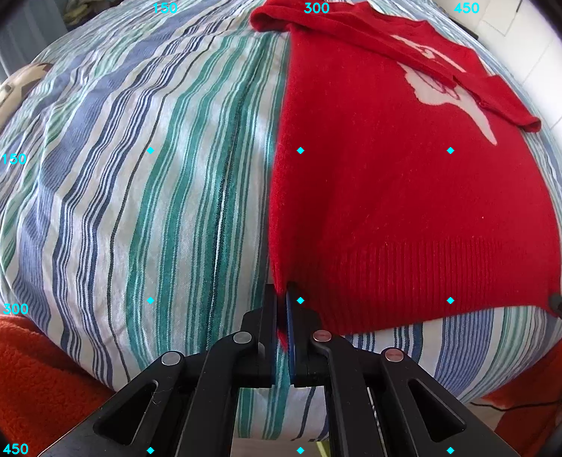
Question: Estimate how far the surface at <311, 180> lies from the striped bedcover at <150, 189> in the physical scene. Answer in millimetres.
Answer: 93 mm

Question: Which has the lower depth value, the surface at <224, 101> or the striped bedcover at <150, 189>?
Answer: the striped bedcover at <150, 189>

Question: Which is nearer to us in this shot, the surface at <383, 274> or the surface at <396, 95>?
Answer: the surface at <383, 274>

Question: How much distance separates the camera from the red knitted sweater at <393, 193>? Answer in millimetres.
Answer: 122 mm

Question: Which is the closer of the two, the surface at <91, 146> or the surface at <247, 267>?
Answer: the surface at <247, 267>

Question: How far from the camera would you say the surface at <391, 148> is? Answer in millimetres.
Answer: 132 mm

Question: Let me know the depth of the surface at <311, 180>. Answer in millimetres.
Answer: 123 mm

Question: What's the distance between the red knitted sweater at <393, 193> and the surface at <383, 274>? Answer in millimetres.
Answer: 47 mm

